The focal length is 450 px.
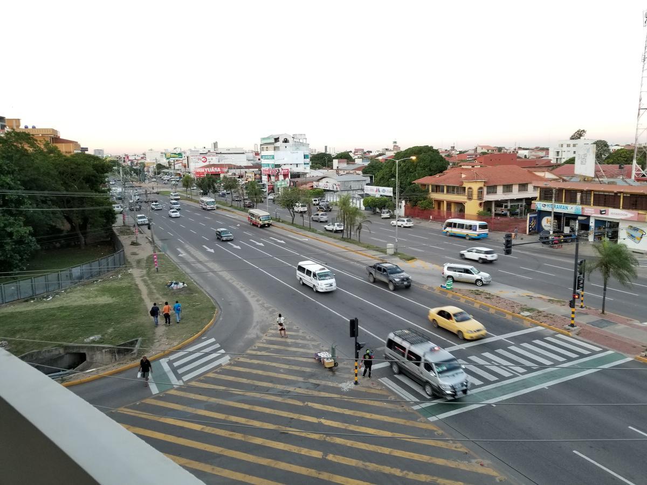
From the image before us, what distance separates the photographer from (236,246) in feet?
152

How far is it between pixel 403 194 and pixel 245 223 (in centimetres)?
2427

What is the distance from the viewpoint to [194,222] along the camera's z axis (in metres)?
65.1

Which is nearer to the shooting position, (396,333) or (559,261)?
(396,333)

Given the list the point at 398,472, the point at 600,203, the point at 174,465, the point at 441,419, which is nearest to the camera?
the point at 174,465

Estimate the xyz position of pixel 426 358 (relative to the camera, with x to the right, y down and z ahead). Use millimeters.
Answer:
(3744, 4216, 16234)

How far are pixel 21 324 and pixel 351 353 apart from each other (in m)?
18.2

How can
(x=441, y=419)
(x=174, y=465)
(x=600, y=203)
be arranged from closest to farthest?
1. (x=174, y=465)
2. (x=441, y=419)
3. (x=600, y=203)

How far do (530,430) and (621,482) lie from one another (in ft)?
9.16

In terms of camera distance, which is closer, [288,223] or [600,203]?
[600,203]

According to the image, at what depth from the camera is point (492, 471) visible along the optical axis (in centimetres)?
1194

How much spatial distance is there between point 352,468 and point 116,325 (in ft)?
53.8

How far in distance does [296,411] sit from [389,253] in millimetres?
26833

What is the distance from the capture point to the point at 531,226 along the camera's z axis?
1977 inches

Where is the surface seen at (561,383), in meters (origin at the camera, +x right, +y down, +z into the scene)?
(8.92, 5.32, 16.73)

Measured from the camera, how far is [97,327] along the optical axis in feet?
76.0

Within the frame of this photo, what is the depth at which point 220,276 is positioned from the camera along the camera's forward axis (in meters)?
34.5

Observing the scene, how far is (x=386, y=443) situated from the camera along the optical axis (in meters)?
13.1

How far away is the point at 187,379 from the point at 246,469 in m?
6.62

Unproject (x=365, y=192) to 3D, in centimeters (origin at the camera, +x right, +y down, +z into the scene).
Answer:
(719, -856, 7562)

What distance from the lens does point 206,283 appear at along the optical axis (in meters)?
32.6

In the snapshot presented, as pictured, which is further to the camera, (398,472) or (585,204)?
(585,204)

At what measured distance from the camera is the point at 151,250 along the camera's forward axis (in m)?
45.3
